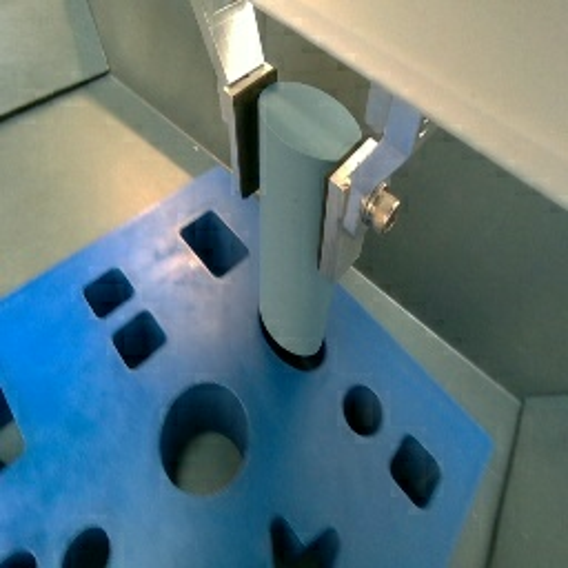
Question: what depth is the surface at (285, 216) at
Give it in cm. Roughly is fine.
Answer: ~13cm.

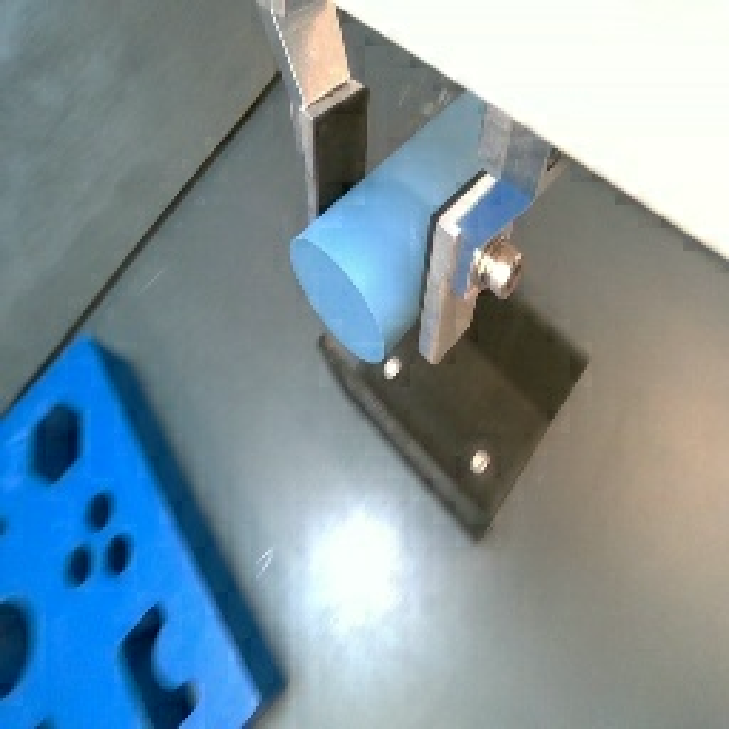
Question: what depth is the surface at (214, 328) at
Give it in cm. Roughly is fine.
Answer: ~36cm.

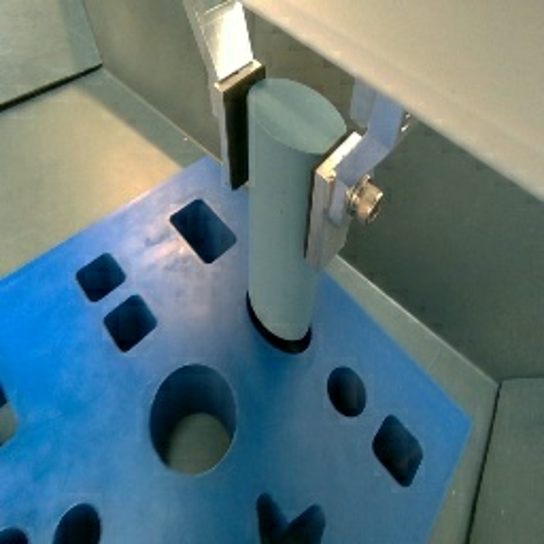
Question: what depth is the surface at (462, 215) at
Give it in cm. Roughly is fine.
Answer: ~24cm.

